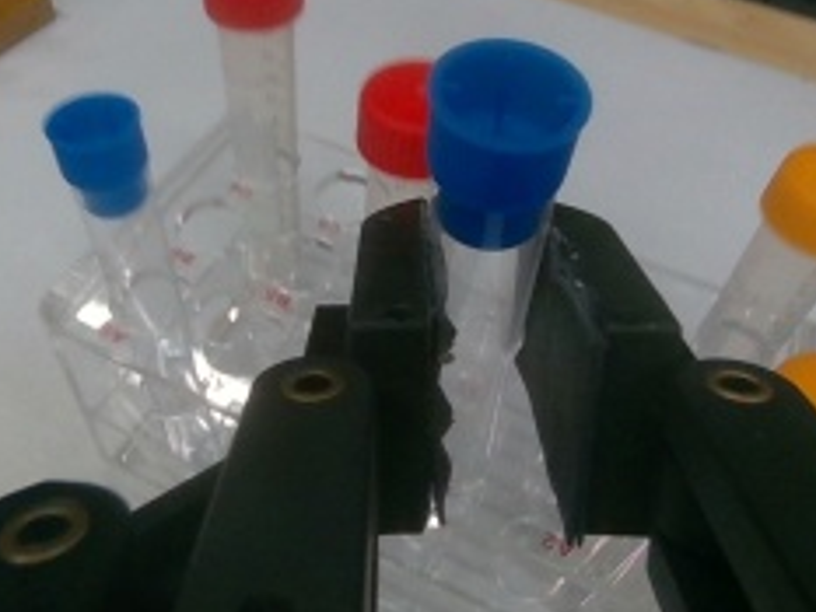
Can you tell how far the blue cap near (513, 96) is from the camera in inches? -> Estimated at 2.5 inches.
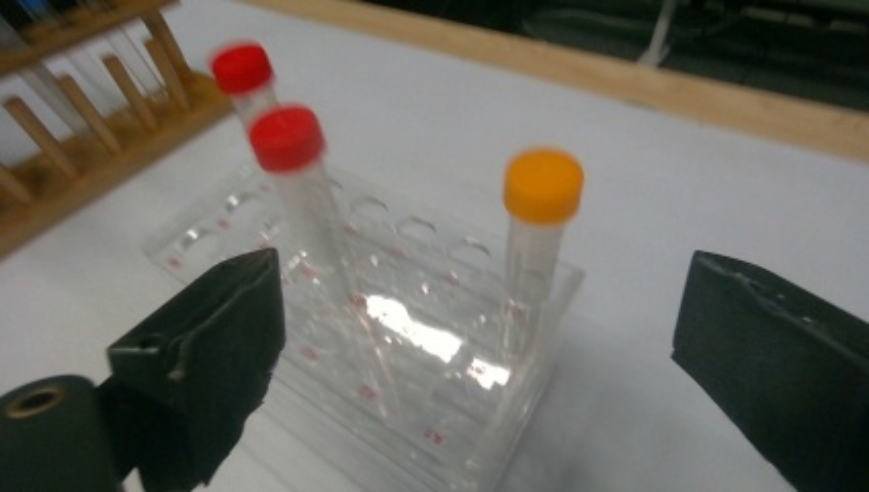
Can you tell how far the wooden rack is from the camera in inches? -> Estimated at 12.2 inches.
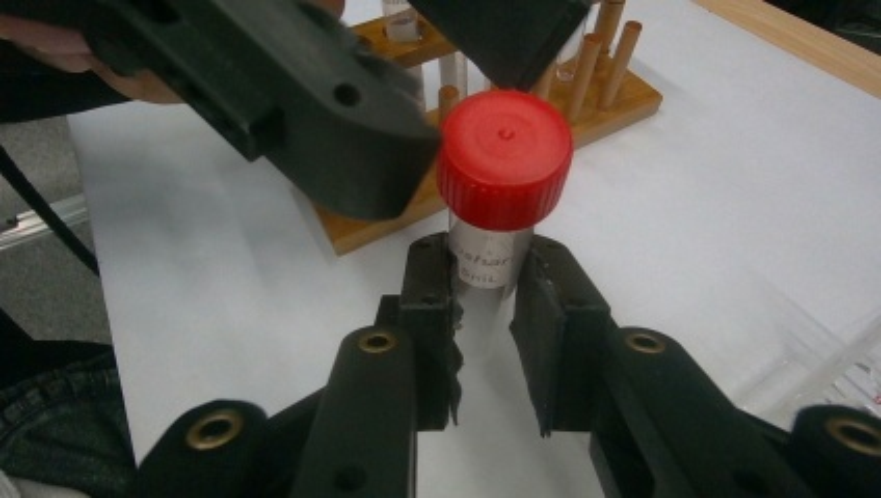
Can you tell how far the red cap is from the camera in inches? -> Estimated at 2.1 inches.
